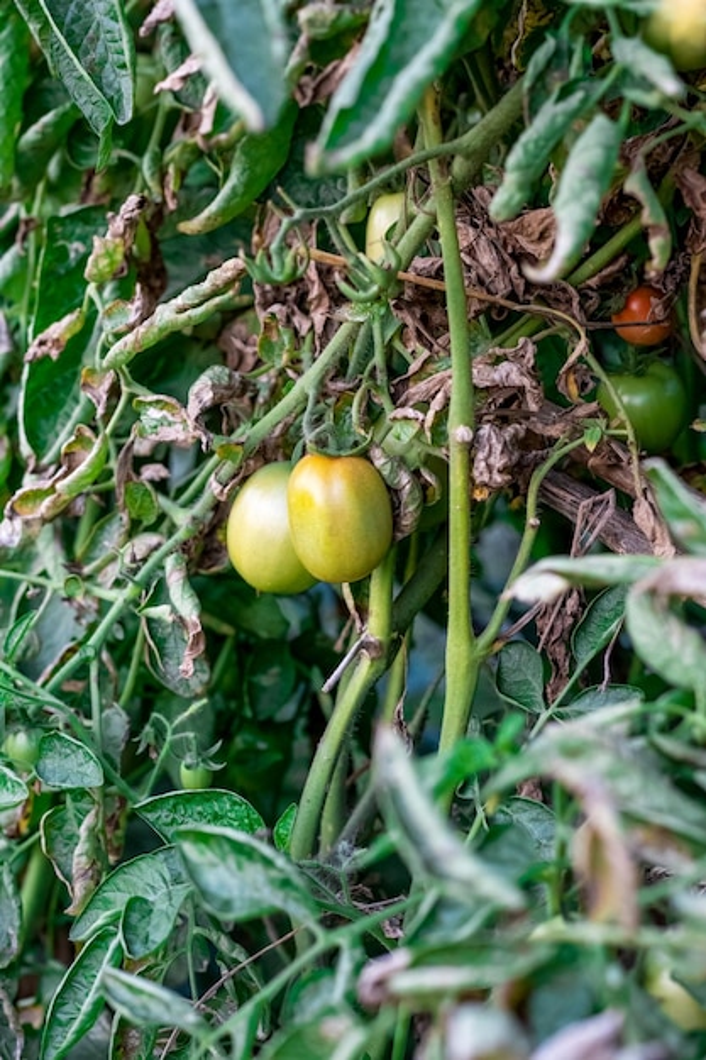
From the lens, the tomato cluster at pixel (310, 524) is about 83.5 cm away.
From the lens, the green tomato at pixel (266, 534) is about 87.7 cm away.
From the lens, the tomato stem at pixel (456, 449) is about 79.7 cm away.
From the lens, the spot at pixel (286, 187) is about 95.4 cm away.
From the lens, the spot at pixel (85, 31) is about 86.9 cm away.
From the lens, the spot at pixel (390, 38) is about 63.7 cm away.
